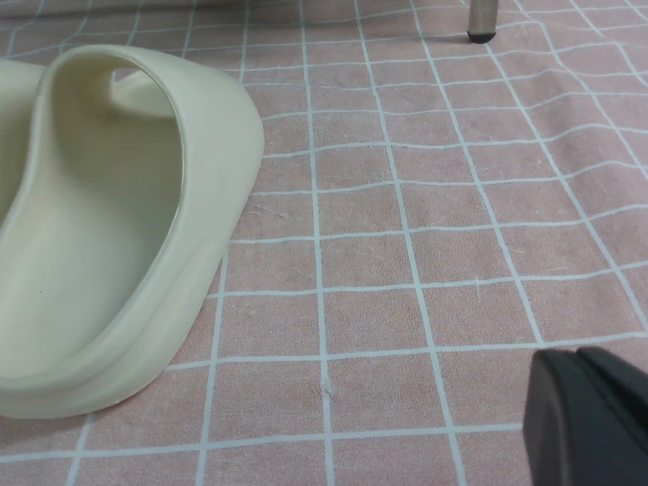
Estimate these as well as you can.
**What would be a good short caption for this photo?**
Cream molded item on a pink checked cloth

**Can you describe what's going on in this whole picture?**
A smooth, cream-coloured molded item with a wide, rounded opening sits at the left on a pinkish cloth with a pale grid pattern. A dark gripper part shows at the lower right corner, and a post with a black tip is visible near the top. Most of the cloth is bare and slightly rippled.

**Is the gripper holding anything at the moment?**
Nothing that can be seen

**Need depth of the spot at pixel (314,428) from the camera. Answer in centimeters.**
25.1 cm

